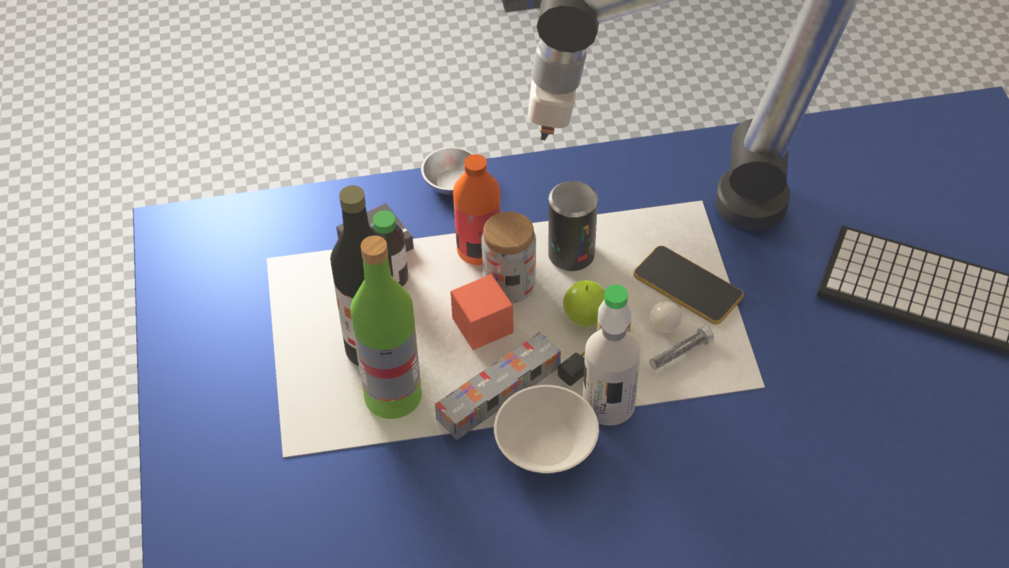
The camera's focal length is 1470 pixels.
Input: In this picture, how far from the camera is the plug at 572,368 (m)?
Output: about 1.91 meters
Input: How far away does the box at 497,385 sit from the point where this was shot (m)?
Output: about 1.88 meters
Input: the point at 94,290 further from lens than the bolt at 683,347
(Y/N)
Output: Y
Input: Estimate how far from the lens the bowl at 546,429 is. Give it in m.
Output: about 1.88 meters
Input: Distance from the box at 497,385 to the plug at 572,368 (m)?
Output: about 0.10 meters
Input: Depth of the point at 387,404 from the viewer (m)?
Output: about 1.87 meters
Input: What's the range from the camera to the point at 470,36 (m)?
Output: about 3.40 meters
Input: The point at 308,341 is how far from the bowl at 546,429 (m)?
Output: about 0.35 meters
